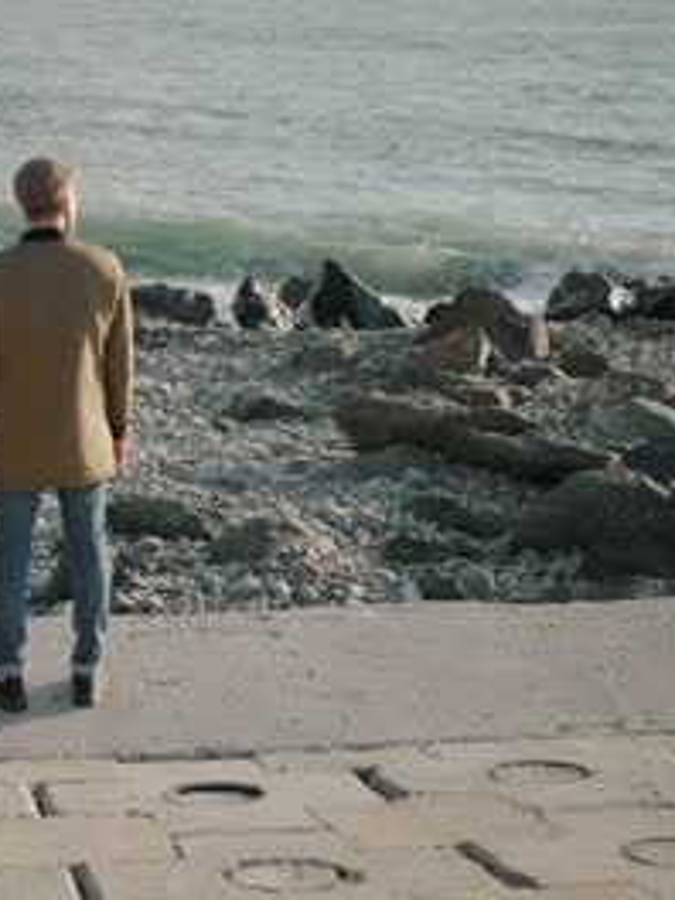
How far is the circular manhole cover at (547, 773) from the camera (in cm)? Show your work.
Endpoints: (486, 774), (594, 771)
Real size ≈ 27.0 cm
Size in pixels = √((594 - 486)² + (774 - 771)²) = 108 px
Focal length ≈ 2250 px
Distance = focal length × real size / size in pixels = 2250 × 27.0 / 108 = 562.5 cm
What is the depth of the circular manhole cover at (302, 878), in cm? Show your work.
Endpoints: (223, 875), (363, 876)
Real size ≈ 29.7 cm
Size in pixels = √((363 - 223)² + (876 - 875)²) = 140 px
Distance = focal length × real size / size in pixels = 2250 × 29.7 / 140 = 477.3 cm
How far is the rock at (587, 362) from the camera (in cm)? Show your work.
Endpoints: (557, 363), (611, 363)
Real size ≈ 38.8 cm
Size in pixels = 611 - 557 = 54 px
Distance = focal length × real size / size in pixels = 2250 × 38.8 / 54 = 1616.7 cm
